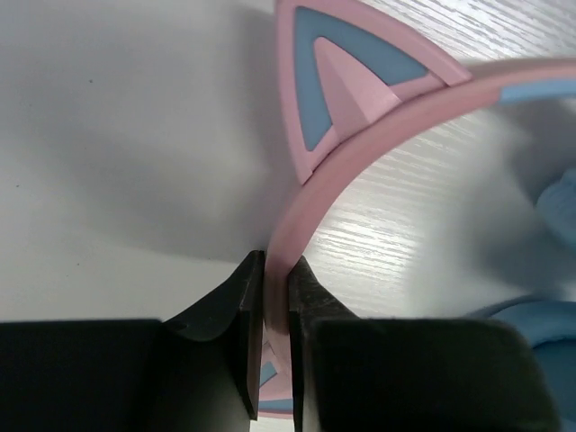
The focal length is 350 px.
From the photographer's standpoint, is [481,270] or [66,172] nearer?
[66,172]

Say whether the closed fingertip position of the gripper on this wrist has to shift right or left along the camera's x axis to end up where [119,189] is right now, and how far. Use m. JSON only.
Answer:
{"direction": "left", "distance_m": 0.059}

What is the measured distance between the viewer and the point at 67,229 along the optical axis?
0.139m

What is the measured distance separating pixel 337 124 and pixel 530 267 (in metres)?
0.123

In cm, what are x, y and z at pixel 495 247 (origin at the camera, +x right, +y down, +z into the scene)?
(9.1, 1.1, 15.4)

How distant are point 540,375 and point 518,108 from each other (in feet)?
0.413

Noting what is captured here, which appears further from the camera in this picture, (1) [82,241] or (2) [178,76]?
(1) [82,241]

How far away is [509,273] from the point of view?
16.1 centimetres

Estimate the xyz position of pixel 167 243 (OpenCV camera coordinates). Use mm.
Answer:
(-50, 9, 144)

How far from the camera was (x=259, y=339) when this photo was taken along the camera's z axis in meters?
0.121

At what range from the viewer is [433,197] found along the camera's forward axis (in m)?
0.142

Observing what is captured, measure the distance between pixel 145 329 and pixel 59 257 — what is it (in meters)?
0.134

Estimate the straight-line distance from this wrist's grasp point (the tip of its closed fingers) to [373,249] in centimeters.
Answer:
4.2

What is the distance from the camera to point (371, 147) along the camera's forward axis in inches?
4.11

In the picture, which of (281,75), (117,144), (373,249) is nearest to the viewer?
(281,75)

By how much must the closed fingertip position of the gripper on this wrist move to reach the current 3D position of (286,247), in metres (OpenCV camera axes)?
(0.004, -0.007, -0.029)

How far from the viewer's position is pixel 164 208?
0.450 feet

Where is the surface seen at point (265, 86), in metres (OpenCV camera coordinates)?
(-0.009, -0.045, 0.119)

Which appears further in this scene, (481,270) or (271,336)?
(481,270)

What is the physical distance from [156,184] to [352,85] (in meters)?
0.080

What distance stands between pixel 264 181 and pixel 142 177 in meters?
0.045

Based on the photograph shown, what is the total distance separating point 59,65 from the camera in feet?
0.369

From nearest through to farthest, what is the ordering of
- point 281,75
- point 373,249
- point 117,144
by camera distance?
point 281,75, point 117,144, point 373,249

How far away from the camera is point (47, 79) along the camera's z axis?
4.49 inches

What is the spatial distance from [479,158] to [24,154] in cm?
16.8

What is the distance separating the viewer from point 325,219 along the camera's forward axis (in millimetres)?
143

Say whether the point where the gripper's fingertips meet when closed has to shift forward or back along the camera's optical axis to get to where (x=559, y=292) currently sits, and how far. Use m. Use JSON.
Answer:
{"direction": "forward", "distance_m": 0.019}
